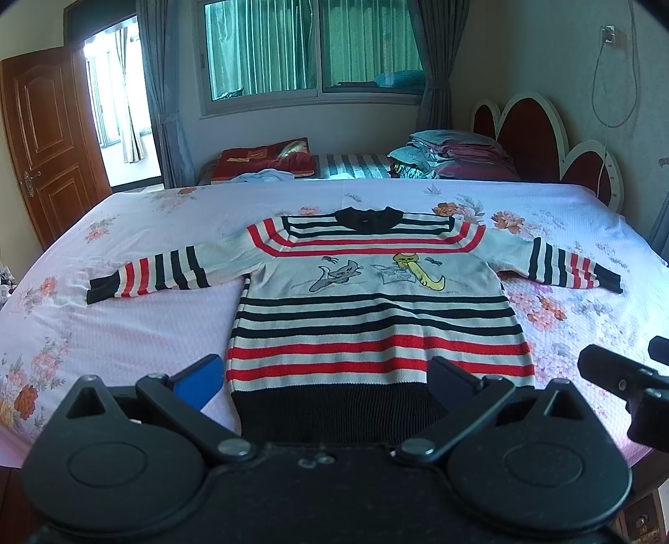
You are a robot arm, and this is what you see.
**Question:** Which is further into the scene, the spot at 102,89 or the spot at 378,143? Answer in a sentence.
**Answer:** The spot at 102,89 is further away.

**Question:** Give me the difference in range between the spot at 190,87 and the spot at 219,209, the first being farther. Use m. Answer in a sentence.
**Answer:** Depth difference is 0.97 m.

**Question:** Which one is more distant from the lens: the spot at 459,220 or the spot at 230,78? Answer in a sentence.
**Answer:** The more distant is the spot at 230,78.

**Question:** Please report the distance between the lens and the spot at 359,372. Use m. Answer in a sentence.
**Answer:** That's 0.37 m.

